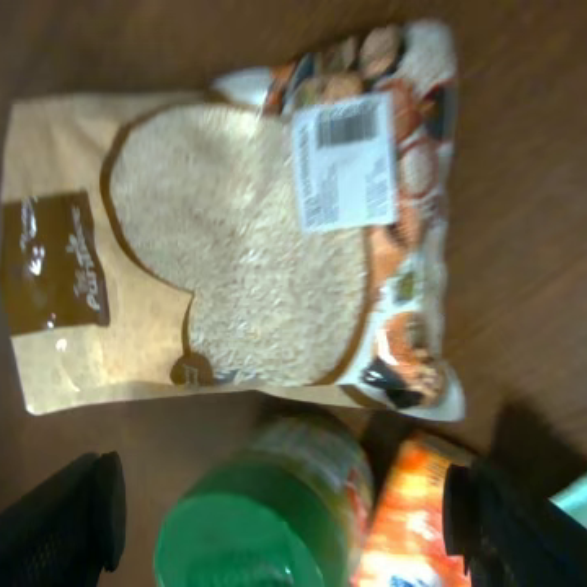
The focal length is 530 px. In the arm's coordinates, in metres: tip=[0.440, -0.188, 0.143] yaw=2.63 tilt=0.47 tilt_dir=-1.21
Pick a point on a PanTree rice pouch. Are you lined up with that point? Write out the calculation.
PanTree rice pouch: pixel (225, 212)
Going straight down, the gripper lands at: (390, 343)
Offset right in the image ≈ -0.073 m
Offset up in the image ≈ 0.051 m
Image right, in the arm's axes = (cos(yaw), sin(yaw)) = (cos(2.63), sin(2.63)) = (-0.872, 0.490)
Image up, in the arm's axes = (-sin(yaw), cos(yaw)) = (-0.490, -0.872)
Move = offset right * image right + offset up * image up = -0.073 * (-0.872, 0.490) + 0.051 * (-0.490, -0.872) = (0.039, -0.080) m
Target = tip + move = (0.440, -0.188) + (0.039, -0.080) = (0.479, -0.268) m
Distance to move = sqrt(0.039^2 + (-0.080)^2) = 0.089 m
Lined up (within 0.02 m)? 0.089 >= 0.02, so no
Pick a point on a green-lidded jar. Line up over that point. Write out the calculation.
Green-lidded jar: pixel (266, 524)
Going straight down, the gripper lands at: (390, 343)
Offset right in the image ≈ -0.028 m
Offset up in the image ≈ -0.048 m
Image right, in the arm's axes = (cos(yaw), sin(yaw)) = (cos(2.63), sin(2.63)) = (-0.872, 0.490)
Image up, in the arm's axes = (-sin(yaw), cos(yaw)) = (-0.490, -0.872)
Move = offset right * image right + offset up * image up = -0.028 * (-0.872, 0.490) + (-0.048) * (-0.490, -0.872) = (0.048, 0.028) m
Target = tip + move = (0.440, -0.188) + (0.048, 0.028) = (0.488, -0.160) m
Distance to move = sqrt(0.048^2 + 0.028^2) = 0.056 m
Lined up already (within 0.02 m)? 0.056 >= 0.02, so no
